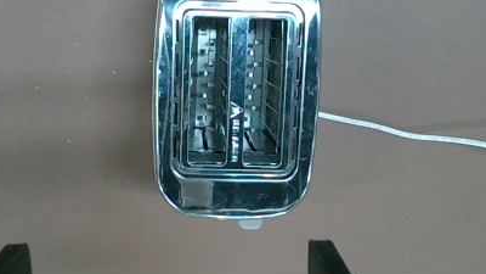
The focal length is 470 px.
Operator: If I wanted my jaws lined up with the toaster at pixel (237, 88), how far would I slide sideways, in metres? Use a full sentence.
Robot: Measured sideways from the fingers, the position of the toaster at pixel (237, 88) is 0.047 metres right.
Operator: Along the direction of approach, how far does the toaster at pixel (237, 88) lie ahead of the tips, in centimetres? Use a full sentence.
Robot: The fingertips would come level with the toaster at pixel (237, 88) after a forward move of 27.8 centimetres.
